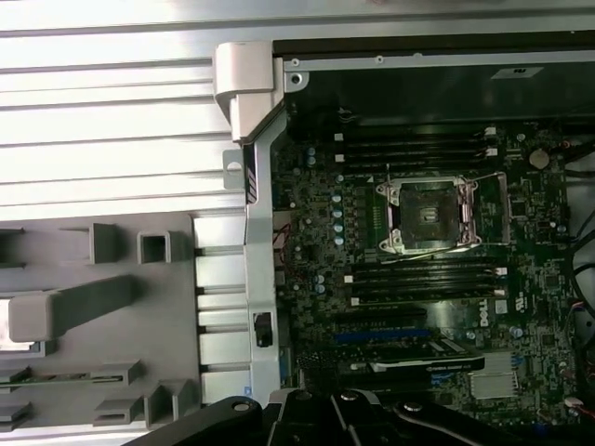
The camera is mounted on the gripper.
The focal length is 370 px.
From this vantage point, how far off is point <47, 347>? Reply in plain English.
Maybe 36.1 cm.

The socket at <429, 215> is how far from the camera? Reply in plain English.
Roughly 36.3 cm.

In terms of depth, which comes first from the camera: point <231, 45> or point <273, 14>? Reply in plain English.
Point <231, 45> is nearer.

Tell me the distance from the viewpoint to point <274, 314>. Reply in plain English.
Point <274, 314> sits about 21.1 cm away.

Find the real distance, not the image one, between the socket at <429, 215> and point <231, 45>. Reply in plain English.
Close to 24.5 cm.

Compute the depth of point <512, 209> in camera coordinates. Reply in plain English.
36.7 cm or so.

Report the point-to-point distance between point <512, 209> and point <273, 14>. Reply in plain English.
32.0 cm

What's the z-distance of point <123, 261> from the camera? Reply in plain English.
Approximately 37.4 cm.

